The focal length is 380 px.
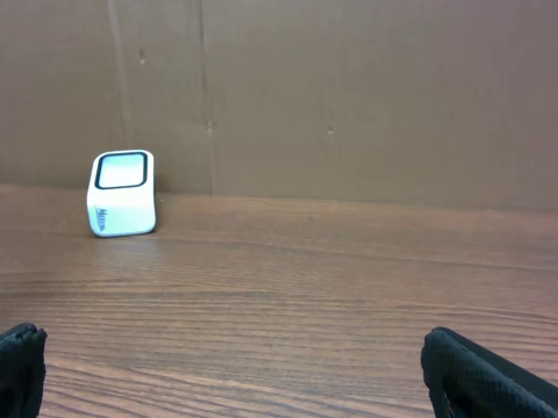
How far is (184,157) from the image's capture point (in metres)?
0.63

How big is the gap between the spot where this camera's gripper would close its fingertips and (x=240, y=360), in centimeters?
25.0

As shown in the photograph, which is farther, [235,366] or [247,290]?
[247,290]

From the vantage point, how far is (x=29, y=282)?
40.9 cm

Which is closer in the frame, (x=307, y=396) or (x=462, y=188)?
(x=307, y=396)

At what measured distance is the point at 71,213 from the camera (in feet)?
1.88

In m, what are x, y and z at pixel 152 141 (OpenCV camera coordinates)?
(-0.215, -0.116, 0.624)

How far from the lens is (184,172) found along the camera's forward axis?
2.109 ft

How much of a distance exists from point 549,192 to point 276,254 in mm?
427

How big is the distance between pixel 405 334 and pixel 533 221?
1.134 feet

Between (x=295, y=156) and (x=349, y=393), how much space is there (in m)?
0.39

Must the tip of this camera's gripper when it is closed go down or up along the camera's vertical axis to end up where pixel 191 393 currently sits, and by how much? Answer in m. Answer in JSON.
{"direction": "down", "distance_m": 0.111}

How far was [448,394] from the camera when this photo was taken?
0.09m

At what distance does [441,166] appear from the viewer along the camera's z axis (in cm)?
59.4

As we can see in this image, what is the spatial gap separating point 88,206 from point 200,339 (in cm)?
26.4

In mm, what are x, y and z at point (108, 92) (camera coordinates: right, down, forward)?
(-282, -194, 597)

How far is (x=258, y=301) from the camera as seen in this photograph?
0.40m

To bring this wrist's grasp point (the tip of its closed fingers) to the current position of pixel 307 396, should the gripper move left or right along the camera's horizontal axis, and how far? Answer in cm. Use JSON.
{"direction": "right", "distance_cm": 3.1}

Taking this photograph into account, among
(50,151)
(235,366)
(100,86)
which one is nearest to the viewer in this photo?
(235,366)

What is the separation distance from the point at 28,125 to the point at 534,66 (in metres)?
0.80

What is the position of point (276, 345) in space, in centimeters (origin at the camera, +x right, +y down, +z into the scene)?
(-0.3, 12.3, 34.2)

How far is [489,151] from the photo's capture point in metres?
0.58

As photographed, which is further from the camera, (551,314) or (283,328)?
(551,314)

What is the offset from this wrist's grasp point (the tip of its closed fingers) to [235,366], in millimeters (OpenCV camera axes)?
(-28, 99, 224)

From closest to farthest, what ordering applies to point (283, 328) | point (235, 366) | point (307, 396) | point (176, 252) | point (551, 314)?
point (307, 396) → point (235, 366) → point (283, 328) → point (551, 314) → point (176, 252)

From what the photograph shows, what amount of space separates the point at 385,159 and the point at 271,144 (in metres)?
0.18

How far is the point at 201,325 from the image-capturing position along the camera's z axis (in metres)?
0.36
